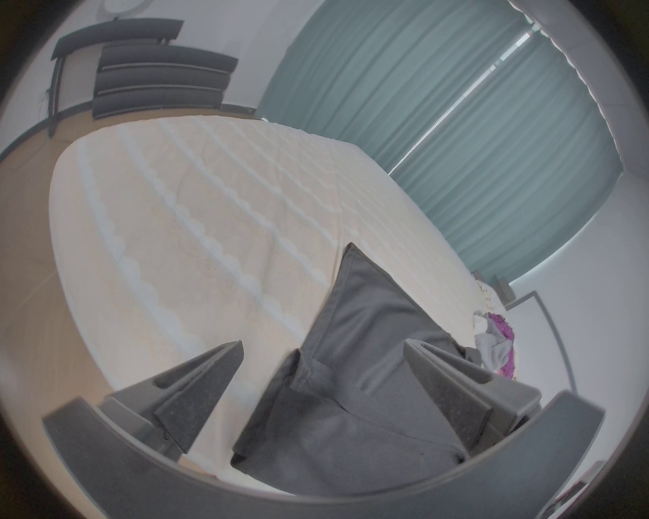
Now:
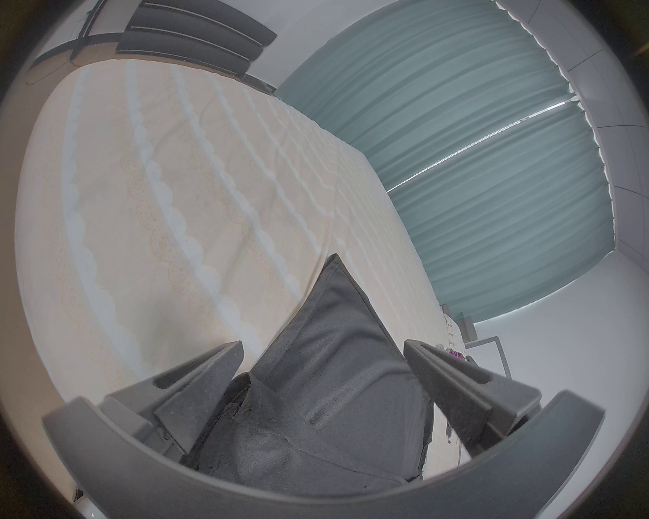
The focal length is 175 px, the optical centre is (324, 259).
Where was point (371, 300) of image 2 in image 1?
[395, 278]
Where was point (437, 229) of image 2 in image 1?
[448, 197]
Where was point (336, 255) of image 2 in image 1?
[351, 244]
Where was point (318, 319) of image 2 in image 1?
[348, 300]
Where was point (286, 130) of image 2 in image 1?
[278, 146]
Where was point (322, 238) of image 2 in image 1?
[336, 232]
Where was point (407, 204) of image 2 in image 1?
[412, 181]
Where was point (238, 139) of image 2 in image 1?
[240, 168]
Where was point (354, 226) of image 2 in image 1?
[362, 215]
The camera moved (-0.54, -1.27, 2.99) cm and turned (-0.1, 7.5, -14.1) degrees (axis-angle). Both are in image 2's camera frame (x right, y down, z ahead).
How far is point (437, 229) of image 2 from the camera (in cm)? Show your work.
Same point in image 1: (448, 197)
Lens distortion: too large to triangulate
Estimated depth ≈ 140.3 cm
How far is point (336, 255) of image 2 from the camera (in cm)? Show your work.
Same point in image 1: (351, 244)
Lens distortion: small
With the camera's turn undone = (351, 244) rotated by (0.1, -7.5, 14.1) degrees = (331, 248)
Disparity in y = 248 − 255 = -7 px, too small to triangulate
Estimated depth ≈ 26.5 cm
